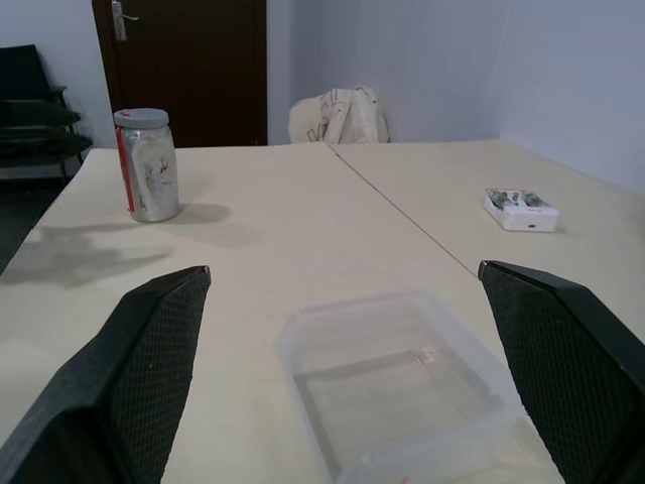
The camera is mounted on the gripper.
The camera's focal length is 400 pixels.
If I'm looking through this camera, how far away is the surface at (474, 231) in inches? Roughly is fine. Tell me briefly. 17in or so.
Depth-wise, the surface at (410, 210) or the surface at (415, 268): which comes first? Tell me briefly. The surface at (415, 268), I think.
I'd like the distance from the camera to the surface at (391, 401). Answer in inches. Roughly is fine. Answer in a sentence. The surface at (391, 401) sits about 9in away.
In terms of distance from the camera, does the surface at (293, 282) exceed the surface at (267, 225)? no
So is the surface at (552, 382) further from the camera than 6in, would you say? no
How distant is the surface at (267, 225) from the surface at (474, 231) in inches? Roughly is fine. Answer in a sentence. It's about 9in.
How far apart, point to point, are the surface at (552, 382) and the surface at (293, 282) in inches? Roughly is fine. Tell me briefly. Straight line: 11in.
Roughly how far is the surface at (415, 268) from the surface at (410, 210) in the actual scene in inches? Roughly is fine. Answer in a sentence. The distance is about 5in.
